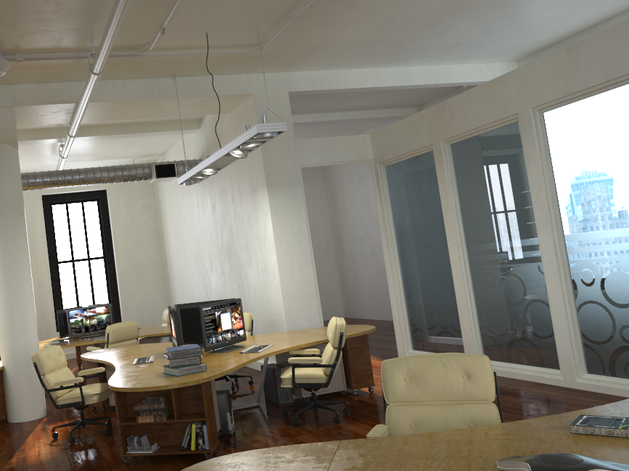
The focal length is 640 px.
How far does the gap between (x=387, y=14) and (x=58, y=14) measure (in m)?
3.95

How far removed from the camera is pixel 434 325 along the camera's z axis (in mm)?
9460

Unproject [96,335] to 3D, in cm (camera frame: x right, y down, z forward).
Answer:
(-380, 178, 1090)

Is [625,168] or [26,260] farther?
[26,260]

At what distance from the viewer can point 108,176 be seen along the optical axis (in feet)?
36.2

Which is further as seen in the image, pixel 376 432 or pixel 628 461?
pixel 376 432

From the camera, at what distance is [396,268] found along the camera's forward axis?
10.0 metres

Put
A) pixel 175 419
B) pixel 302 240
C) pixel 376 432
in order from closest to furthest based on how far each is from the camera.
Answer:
pixel 376 432, pixel 175 419, pixel 302 240

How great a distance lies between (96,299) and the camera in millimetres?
22307

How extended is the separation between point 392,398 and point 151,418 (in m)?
2.58

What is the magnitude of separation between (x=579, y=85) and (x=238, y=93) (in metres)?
4.31

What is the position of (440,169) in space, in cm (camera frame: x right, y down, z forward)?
(156, -85, 885)

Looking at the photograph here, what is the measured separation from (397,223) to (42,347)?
19.5 feet

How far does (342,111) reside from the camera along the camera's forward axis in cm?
1311

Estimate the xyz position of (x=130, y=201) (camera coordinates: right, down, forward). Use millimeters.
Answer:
(-4437, -844, 15243)

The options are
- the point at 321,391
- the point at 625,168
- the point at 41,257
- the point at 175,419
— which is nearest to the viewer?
the point at 175,419

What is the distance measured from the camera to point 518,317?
808cm

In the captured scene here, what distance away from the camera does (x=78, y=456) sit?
19.8 feet

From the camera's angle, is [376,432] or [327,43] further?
[327,43]

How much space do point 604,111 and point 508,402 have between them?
9.66ft

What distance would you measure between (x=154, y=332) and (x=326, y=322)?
6.85 m

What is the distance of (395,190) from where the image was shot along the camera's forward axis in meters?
9.89

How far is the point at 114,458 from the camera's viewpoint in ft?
19.4
